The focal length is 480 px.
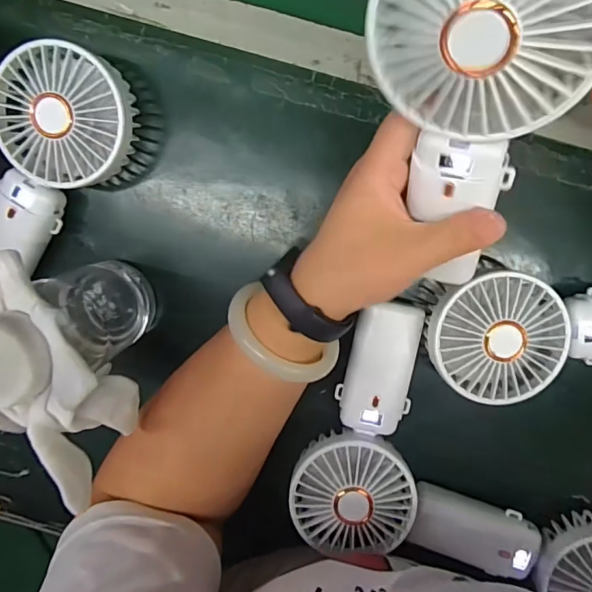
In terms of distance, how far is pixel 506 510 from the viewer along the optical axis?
36.2 cm

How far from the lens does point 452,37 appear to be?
0.581 ft

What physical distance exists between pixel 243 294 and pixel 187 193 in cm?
9.7

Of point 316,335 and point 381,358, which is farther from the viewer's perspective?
point 381,358

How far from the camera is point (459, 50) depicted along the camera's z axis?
0.18 meters

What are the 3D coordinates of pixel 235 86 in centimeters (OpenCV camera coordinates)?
(-4.1, -14.4, 32.2)

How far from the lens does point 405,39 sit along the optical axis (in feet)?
0.63

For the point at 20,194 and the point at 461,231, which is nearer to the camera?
the point at 461,231

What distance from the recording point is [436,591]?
263 mm

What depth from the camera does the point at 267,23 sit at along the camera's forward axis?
322mm

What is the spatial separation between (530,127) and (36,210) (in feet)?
0.99

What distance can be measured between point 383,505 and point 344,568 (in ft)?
0.26

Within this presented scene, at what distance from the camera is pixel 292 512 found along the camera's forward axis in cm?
34.3

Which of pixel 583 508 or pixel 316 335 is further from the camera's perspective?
pixel 583 508

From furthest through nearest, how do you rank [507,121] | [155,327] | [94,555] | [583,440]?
1. [583,440]
2. [155,327]
3. [94,555]
4. [507,121]

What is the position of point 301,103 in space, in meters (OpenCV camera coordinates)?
(0.004, -0.133, 0.325)

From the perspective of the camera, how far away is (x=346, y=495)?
0.34 m

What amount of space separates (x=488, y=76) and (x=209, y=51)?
0.21 meters

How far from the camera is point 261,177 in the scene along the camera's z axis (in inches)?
13.36

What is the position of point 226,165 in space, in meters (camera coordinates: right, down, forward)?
(-0.050, -0.094, 0.338)

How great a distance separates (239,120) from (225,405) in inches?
7.57

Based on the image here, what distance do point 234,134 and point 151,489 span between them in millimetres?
238

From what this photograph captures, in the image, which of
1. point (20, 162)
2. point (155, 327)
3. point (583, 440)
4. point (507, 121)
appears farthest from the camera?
point (583, 440)
